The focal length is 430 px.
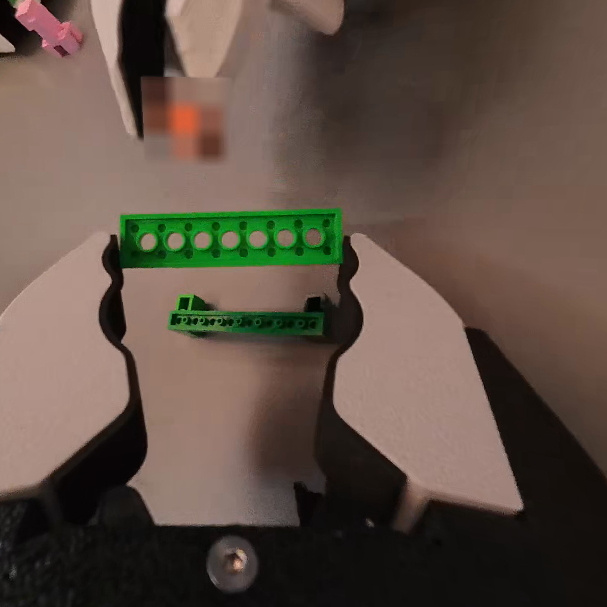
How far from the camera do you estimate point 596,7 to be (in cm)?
16.9

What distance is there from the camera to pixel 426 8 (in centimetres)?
19.2

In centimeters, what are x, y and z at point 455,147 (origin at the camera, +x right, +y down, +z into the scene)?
(5.5, -6.1, 17.0)

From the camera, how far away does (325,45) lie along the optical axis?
20.3 centimetres

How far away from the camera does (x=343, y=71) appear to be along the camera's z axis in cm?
19.6

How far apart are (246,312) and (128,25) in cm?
10.0

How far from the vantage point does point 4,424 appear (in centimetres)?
6.3

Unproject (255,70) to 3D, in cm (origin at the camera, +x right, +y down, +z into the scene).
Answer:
(-2.6, -12.4, 21.3)

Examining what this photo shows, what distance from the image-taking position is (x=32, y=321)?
8.2 centimetres

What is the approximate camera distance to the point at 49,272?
0.313 feet

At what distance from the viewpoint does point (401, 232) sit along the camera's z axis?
16.7 centimetres

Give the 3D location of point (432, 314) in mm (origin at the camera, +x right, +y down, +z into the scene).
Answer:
(27, 1, 101)

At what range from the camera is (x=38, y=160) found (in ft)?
0.828
